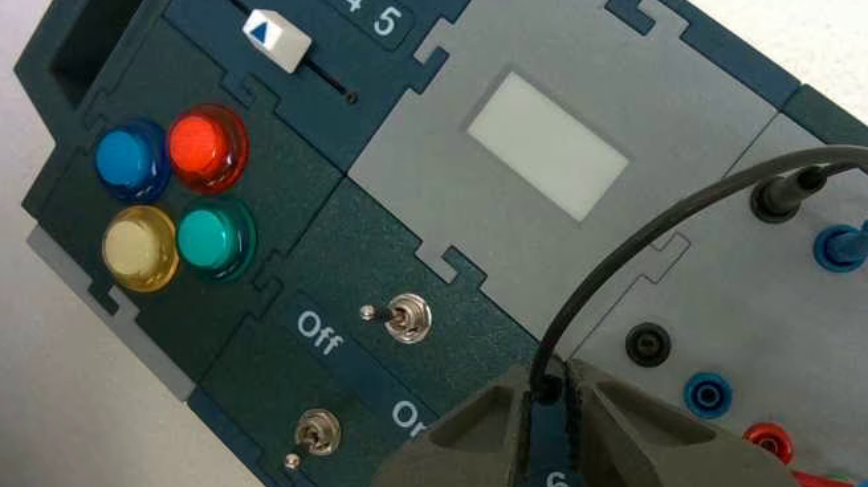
**Question:** Which way should the back black socket at <781, 200> be pushed to move it toward the middle of the photo, right or left?
**Answer:** left

**Question:** Viewed upside down, would the back black socket at <781, 200> look higher in the photo than the blue socket at <708, 395>?
**Answer:** no

**Question:** If the image's left-right axis were reversed, which side of the empty black socket at <648, 343> would the back black socket at <781, 200> be on: left or right?
**Answer:** left

**Question:** Would the blue socket at <708, 395> mostly fit inside a crop of the image's right half?
**Answer:** yes

